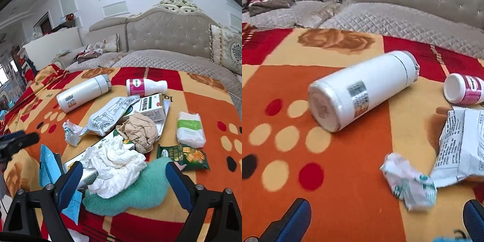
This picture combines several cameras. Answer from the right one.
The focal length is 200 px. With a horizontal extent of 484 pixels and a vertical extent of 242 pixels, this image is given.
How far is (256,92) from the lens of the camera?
29.5 cm

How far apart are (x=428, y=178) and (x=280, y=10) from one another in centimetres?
127.2

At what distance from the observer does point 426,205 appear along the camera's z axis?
0.517 feet

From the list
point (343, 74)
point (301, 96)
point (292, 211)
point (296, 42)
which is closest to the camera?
point (292, 211)

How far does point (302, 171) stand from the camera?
0.659ft

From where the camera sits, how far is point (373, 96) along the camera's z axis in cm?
23.9

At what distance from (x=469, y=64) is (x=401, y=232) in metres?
0.431

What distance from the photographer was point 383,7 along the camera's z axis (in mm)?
1143

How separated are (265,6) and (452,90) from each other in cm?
125.4

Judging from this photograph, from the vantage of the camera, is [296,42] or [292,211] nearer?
[292,211]

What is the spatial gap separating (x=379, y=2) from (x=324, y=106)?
1422 mm

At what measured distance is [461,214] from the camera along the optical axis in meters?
0.173

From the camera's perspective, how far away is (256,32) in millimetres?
488

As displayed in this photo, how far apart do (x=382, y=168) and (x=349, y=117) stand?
69 mm

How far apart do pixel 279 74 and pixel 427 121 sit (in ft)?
0.867

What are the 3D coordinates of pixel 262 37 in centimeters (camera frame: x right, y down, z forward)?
(-27.5, -23.2, 46.2)

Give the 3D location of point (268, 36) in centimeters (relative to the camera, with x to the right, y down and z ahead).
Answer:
(-26.4, -23.9, 47.1)

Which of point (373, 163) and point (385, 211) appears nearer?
point (385, 211)

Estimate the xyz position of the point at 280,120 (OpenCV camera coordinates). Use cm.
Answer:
(-11.1, -0.4, 25.3)

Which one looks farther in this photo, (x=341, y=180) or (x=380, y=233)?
(x=341, y=180)

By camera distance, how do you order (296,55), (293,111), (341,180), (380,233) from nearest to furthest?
(380,233), (341,180), (293,111), (296,55)

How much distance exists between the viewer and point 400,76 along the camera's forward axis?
26.7 centimetres

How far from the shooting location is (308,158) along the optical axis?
0.214 m
